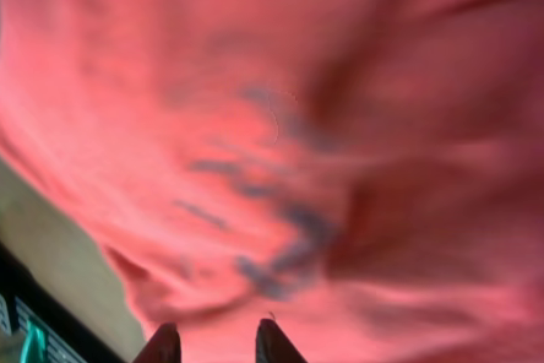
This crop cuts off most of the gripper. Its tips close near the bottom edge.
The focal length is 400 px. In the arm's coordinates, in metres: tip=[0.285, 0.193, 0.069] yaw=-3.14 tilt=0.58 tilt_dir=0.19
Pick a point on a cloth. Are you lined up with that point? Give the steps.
Cloth: at (370, 136)
Going straight down, the gripper lands at: (326, 213)
Offset right in the image ~ 0.011 m
Offset up in the image ~ 0.033 m
Image right, in the arm's axes = (cos(yaw), sin(yaw)) = (cos(-3.14), sin(-3.14)) = (-1.000, -0.002)
Image up, in the arm's axes = (-sin(yaw), cos(yaw)) = (0.002, -1.000)
Move = offset right * image right + offset up * image up = 0.011 * (-1.000, -0.002) + 0.033 * (0.002, -1.000) = (-0.011, -0.033) m
New position = tip + move = (0.285, 0.193) + (-0.011, -0.033) = (0.274, 0.160) m
Length of the move = sqrt((-0.011)**2 + (-0.033)**2) = 0.035 m
Lined up (within 0.02 m)? 0.035 >= 0.02, so no
